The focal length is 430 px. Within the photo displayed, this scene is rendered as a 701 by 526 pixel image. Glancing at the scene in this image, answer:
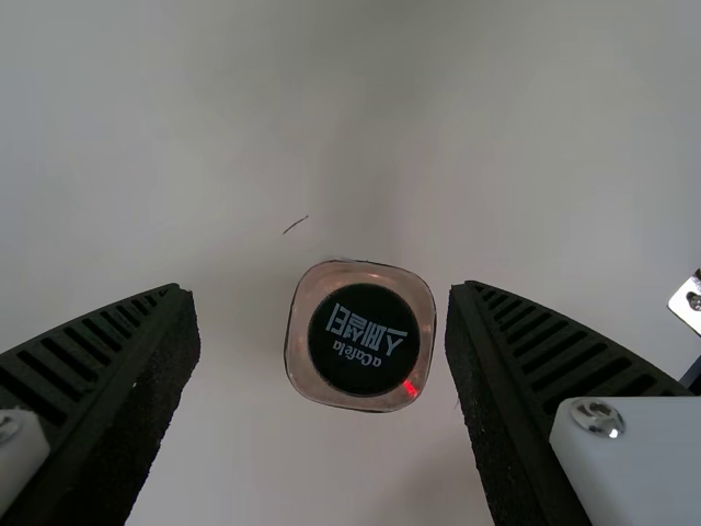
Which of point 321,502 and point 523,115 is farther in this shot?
point 523,115

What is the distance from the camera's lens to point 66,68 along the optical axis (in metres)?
0.331

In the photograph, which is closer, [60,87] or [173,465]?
[173,465]

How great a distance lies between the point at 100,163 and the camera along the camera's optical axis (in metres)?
0.322

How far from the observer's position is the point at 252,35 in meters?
0.335

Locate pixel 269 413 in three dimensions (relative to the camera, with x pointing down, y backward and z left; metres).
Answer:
(0.111, -0.300, 0.057)

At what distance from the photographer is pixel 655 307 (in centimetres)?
31.0

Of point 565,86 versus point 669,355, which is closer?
point 669,355

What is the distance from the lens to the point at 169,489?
0.964 feet

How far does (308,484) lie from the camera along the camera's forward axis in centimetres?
29.5

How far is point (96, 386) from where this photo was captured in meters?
0.080

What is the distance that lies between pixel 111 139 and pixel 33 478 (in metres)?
0.320

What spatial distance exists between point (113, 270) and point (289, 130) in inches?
6.56

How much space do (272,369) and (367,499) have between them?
111 mm

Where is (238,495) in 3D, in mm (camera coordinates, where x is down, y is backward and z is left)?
(166, -294, 78)

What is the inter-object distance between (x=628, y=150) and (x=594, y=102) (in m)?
0.045

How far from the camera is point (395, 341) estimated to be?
5.61 inches

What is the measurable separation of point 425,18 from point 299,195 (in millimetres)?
175

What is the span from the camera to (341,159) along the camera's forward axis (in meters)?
0.323

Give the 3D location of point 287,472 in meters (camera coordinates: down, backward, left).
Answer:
(0.150, -0.295, 0.044)

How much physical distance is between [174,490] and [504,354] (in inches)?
11.53
